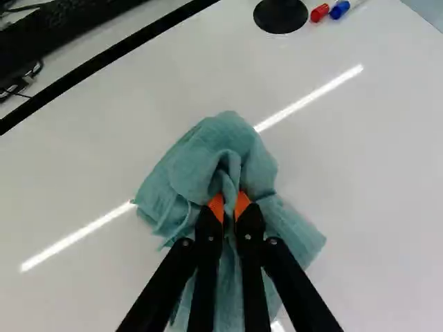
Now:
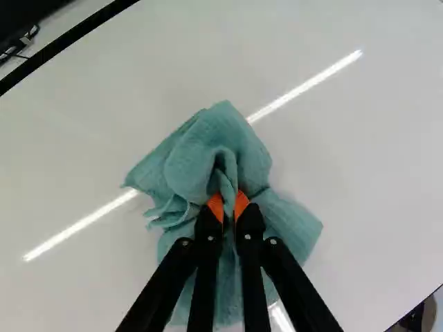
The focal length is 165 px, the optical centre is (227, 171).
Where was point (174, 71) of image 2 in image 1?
[187, 119]
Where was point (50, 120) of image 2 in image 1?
[55, 165]
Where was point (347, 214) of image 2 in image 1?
[371, 290]
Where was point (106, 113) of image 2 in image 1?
[115, 161]
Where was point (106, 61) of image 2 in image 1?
[116, 104]
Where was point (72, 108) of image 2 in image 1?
[79, 154]
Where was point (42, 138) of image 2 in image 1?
[46, 184]
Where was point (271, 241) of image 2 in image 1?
on the gripper
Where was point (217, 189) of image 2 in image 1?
moved
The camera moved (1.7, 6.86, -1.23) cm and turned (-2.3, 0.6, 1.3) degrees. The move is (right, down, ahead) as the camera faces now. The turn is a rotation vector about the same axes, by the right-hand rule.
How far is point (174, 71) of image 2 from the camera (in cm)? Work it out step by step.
Same point in image 1: (187, 119)
Lens distortion: small
Without the rotation = (187, 119) rotated by (2.3, -0.6, -1.3) degrees = (183, 112)
Shift in y = 112 - 71 = 41 px
Pixels from centre = 112 - 171 = -59 px
Depth = (focal length * move down - pixels from centre * move ahead) / shift = (165 * 6.86 - (-59) * (-1.23)) / 41 = (1131.9 - 72.57) / 41 = 1059.33 / 41 = 25.8 cm
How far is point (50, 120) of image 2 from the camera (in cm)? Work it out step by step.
Same point in image 1: (55, 165)
Lens distortion: too large to triangulate
Depth ≈ 25.8 cm
